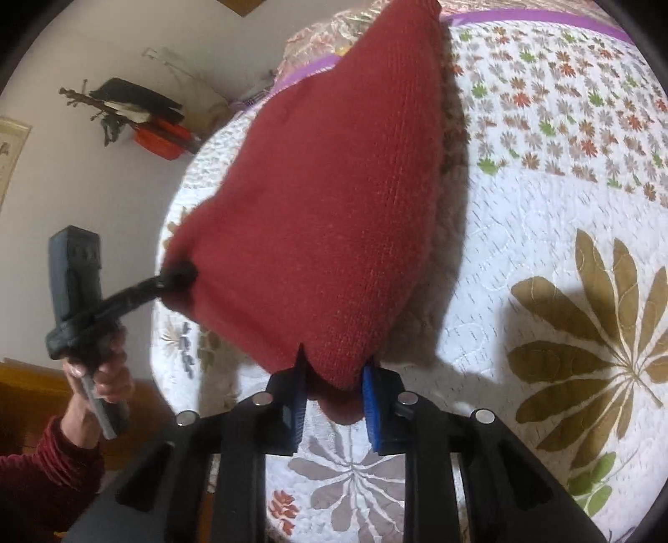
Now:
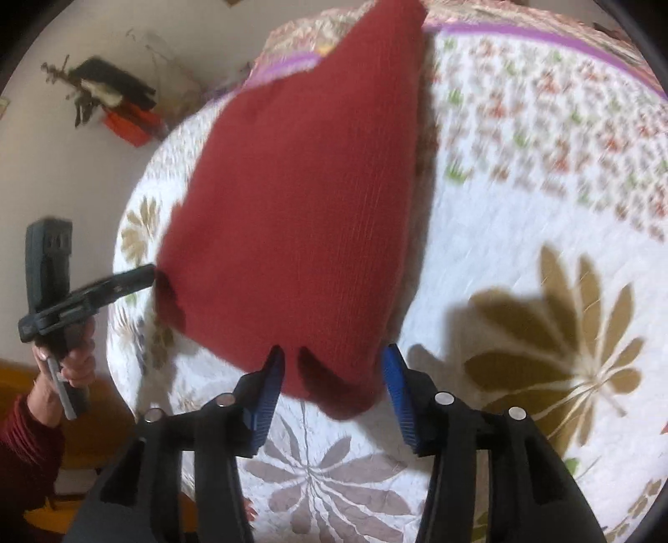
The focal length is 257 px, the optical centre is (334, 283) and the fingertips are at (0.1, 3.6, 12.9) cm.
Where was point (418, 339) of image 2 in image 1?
[460, 332]
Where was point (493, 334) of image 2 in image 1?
[534, 325]
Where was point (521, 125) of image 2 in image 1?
[545, 111]
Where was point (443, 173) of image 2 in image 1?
[476, 166]
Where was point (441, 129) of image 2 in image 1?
[469, 121]
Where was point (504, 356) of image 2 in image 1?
[546, 347]
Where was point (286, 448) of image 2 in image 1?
[331, 445]
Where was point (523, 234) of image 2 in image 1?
[557, 221]
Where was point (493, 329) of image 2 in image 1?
[534, 319]
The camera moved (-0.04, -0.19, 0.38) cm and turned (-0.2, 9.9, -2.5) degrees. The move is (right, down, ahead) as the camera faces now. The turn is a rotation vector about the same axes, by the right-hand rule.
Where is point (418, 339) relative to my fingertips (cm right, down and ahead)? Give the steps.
Same point in image 1: (460, 332)
Lens distortion: too large to triangulate
Depth: about 14.4 cm
Right of the camera: about 5.0 cm
Down from the camera: about 3.3 cm
From the fingertips = (right, down, depth) - fingertips = (5.0, 3.3, 14.4) - (0.1, 3.6, 12.9) = (4.9, -0.3, 1.5) cm
Is that point where the fingertips would close? no
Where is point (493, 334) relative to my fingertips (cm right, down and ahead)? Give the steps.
Same point in image 1: (534, 325)
Lens distortion: too large to triangulate
Depth: about 12.2 cm
Right of the camera: about 9.0 cm
Down from the camera: about 2.9 cm
From the fingertips = (right, down, depth) - fingertips = (9.0, 2.9, 12.2) - (0.1, 3.6, 12.9) = (8.9, -0.7, -0.7) cm
Is that point where the fingertips would close? no
